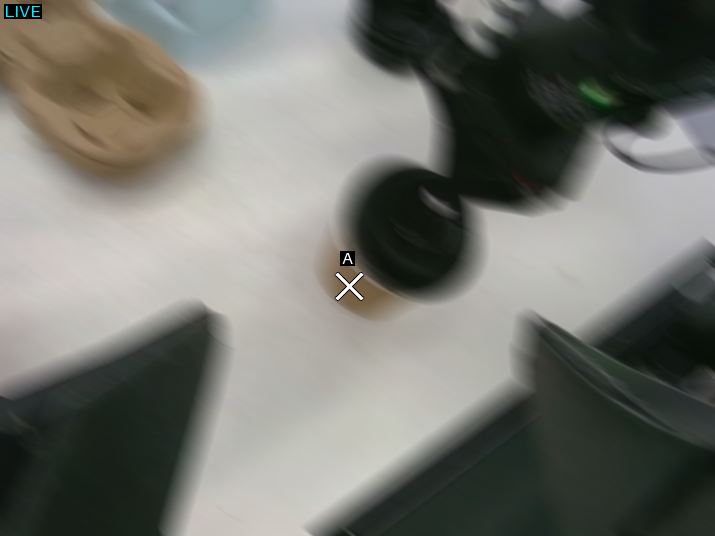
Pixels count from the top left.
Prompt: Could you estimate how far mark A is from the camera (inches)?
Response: 16.3 inches

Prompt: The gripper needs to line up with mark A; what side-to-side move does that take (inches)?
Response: left 1.0 inches

